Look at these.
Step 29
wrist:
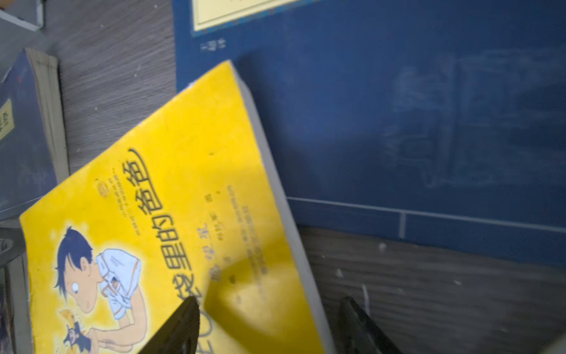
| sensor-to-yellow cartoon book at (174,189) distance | 99mm |
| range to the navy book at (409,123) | 78mm |
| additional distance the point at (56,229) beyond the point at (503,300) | 62mm |
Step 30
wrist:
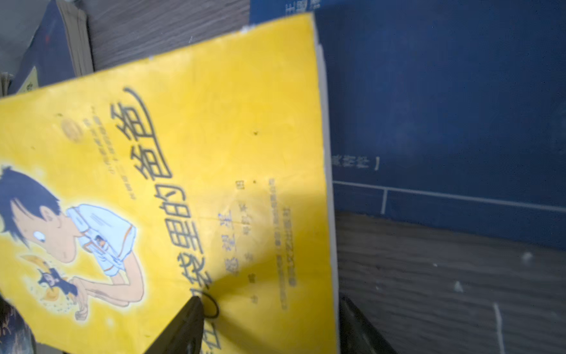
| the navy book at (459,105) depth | 75mm |
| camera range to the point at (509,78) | 70mm |
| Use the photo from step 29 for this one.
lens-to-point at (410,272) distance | 87mm |
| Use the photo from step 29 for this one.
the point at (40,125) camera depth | 190mm |
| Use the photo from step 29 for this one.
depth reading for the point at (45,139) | 188mm |
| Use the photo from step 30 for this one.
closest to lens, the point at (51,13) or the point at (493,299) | The point at (493,299) |
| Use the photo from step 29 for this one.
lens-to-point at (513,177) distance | 69mm |
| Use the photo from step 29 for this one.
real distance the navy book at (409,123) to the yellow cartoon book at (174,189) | 99mm |
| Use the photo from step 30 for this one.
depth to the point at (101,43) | 184mm |
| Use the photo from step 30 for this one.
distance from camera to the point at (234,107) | 68mm |
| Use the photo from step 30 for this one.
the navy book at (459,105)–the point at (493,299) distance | 63mm |
